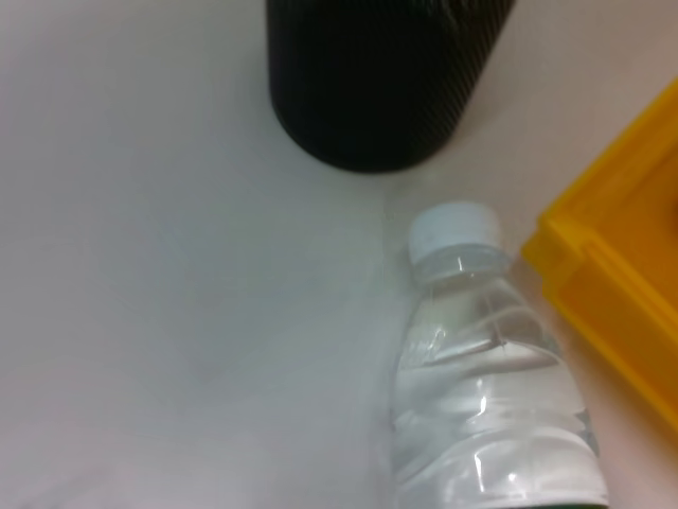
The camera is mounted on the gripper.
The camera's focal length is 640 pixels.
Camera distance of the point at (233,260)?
9 in.
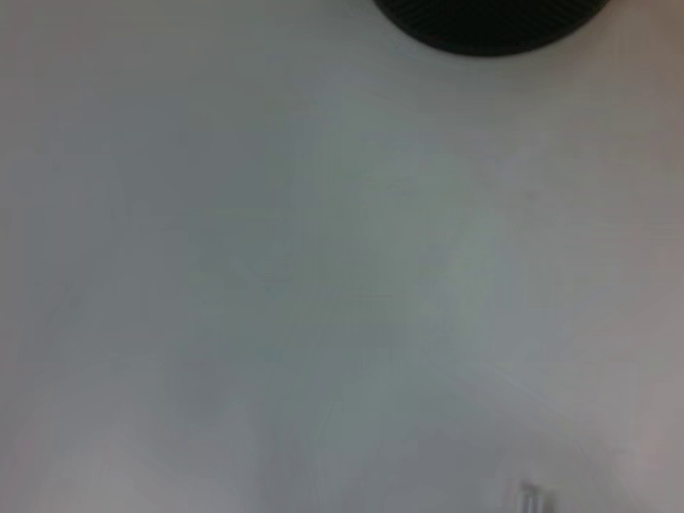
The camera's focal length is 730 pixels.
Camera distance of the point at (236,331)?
8 in.
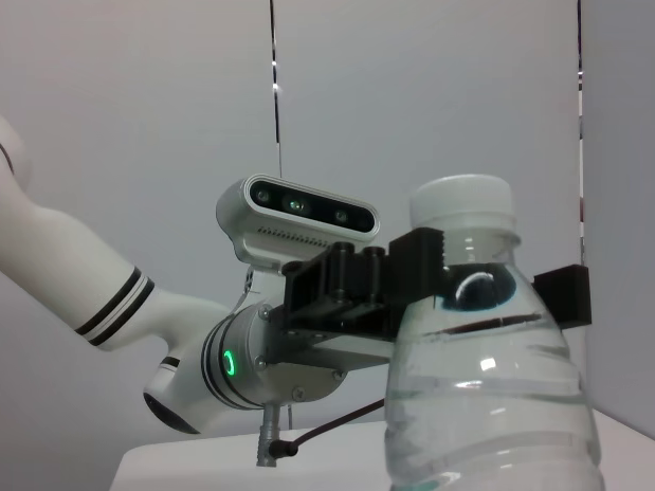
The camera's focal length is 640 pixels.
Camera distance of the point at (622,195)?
30 in.
